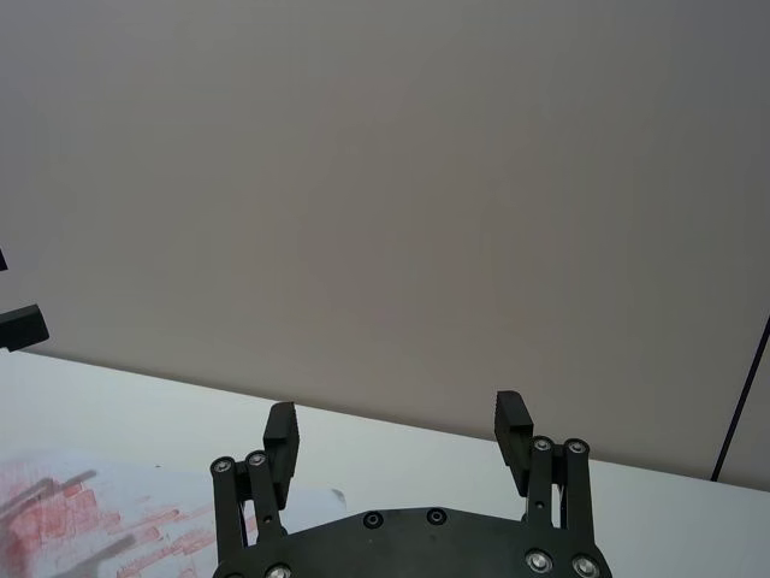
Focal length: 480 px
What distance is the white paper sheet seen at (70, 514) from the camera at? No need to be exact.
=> About 34cm.
